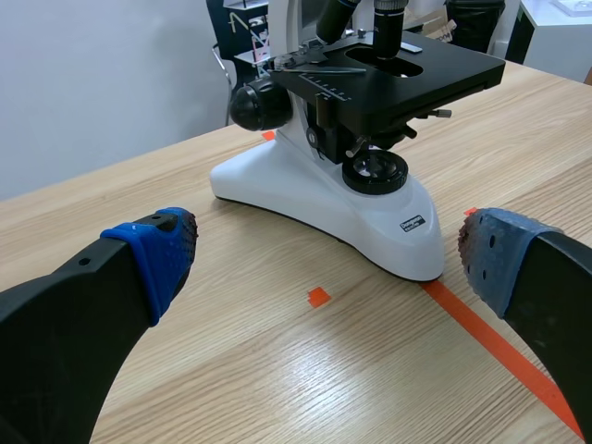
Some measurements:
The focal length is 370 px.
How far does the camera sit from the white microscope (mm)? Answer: The white microscope has a depth from the camera of 253 millimeters.
